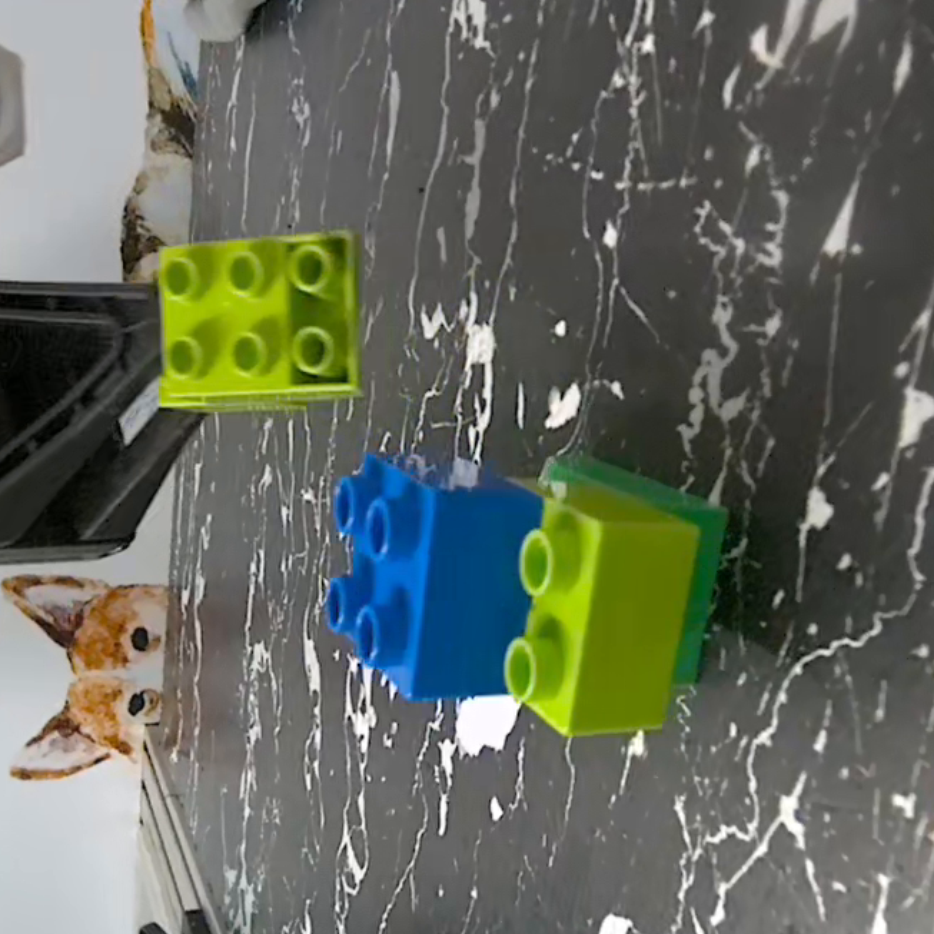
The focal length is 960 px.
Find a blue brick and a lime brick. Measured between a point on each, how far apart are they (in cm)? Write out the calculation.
Blue brick: at (426, 604), depth ~ 14.4 cm
Lime brick: at (255, 299), depth ~ 20.7 cm
Gap in the image plane ~ 7.6 cm
Depth gap = 20.7 - 14.4 = 6.3 cm
Distance = sqrt(gap in the image plane**2 + depth gap**2) = sqrt(7.6**2 + 6.3**2) = 9.9 cm
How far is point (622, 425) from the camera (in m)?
0.20
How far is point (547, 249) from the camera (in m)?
0.23
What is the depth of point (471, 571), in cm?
14.6
